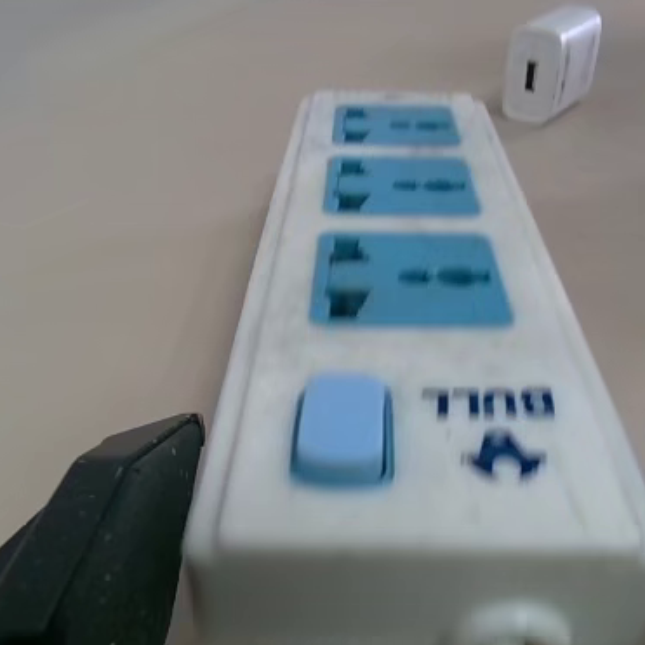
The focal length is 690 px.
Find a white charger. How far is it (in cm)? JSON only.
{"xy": [555, 66], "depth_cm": 27.0}
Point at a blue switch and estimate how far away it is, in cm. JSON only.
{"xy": [338, 432], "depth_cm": 9.3}
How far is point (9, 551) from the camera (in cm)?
6.4
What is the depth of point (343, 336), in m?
0.115
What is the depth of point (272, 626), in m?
0.090
